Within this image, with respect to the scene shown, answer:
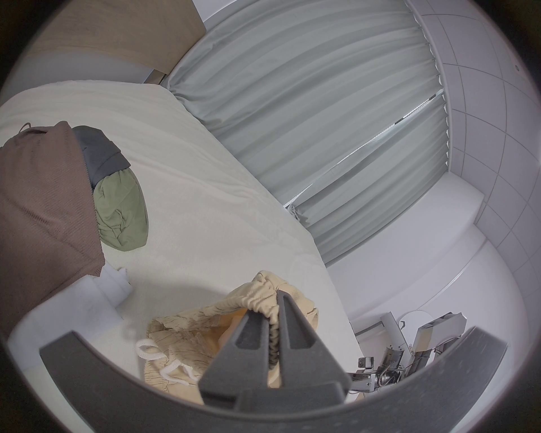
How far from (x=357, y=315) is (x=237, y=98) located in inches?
109.27

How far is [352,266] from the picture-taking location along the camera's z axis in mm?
1910

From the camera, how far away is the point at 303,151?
1115mm

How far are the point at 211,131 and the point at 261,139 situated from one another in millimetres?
372

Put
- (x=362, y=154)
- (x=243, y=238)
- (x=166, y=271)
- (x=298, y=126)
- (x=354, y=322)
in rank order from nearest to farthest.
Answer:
1. (x=166, y=271)
2. (x=243, y=238)
3. (x=298, y=126)
4. (x=362, y=154)
5. (x=354, y=322)

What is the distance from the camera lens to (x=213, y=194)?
1.591 ft

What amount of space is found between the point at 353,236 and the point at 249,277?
1866mm

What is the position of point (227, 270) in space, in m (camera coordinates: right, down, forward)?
(-0.105, 0.131, 0.334)

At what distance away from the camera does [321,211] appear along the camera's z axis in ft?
4.933

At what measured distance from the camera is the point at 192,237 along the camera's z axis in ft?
1.008

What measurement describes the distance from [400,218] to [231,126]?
8.081ft

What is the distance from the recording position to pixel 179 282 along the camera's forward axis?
220 millimetres

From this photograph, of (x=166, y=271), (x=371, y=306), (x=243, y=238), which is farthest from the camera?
(x=371, y=306)

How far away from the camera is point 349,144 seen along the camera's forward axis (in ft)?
3.623

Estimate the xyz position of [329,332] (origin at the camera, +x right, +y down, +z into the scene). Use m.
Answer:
(0.271, 0.528, 0.528)

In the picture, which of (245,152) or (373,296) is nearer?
(245,152)

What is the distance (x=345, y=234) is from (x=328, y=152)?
112.0cm

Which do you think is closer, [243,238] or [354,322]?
[243,238]

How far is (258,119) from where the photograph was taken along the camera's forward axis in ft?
3.053

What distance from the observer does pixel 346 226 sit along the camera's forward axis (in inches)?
66.15

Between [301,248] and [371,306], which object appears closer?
[301,248]

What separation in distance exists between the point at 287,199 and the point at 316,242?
0.788 m

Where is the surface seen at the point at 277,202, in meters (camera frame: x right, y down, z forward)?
(0.067, -0.125, 1.302)
